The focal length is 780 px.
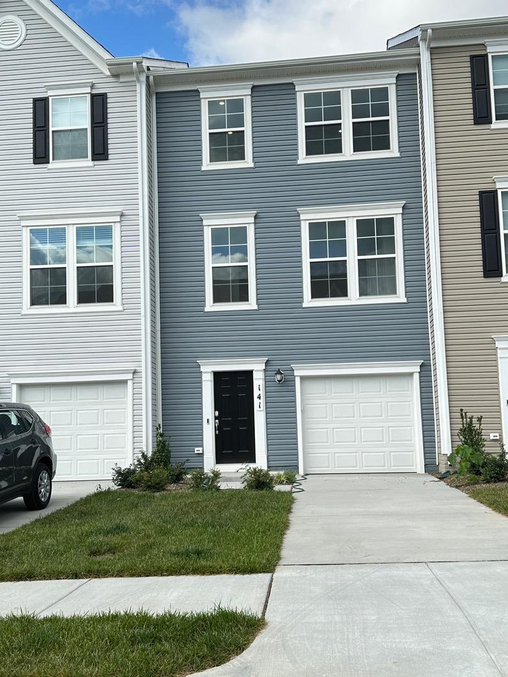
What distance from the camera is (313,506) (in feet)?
38.4

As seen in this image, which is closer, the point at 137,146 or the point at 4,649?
the point at 4,649

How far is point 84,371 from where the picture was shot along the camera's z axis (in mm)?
16882

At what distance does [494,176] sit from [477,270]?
2.06 m

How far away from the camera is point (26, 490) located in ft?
38.2

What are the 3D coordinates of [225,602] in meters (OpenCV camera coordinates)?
(-0.23, 2.13, 6.20)

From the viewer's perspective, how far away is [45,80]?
1776 centimetres

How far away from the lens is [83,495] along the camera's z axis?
13.9 meters

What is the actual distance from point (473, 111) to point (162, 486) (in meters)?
10.3

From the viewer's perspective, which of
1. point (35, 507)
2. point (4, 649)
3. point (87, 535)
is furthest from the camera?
point (35, 507)

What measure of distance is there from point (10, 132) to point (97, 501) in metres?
9.50

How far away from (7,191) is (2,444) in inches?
331

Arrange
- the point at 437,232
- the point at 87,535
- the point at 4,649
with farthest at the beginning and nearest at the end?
the point at 437,232, the point at 87,535, the point at 4,649

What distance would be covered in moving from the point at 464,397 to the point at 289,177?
20.1 ft

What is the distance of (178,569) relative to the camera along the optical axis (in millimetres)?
7405

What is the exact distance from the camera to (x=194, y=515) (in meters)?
10.5

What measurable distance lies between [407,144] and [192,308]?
5.96 metres

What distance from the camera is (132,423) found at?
54.6 feet

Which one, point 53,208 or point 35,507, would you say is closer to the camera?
point 35,507

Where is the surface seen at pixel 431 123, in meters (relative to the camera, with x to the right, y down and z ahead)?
(3.78, -4.58, 16.89)

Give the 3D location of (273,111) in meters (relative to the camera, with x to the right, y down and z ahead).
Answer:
(0.44, -5.11, 17.73)

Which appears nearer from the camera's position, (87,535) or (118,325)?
(87,535)

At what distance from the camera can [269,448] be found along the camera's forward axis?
16851 mm
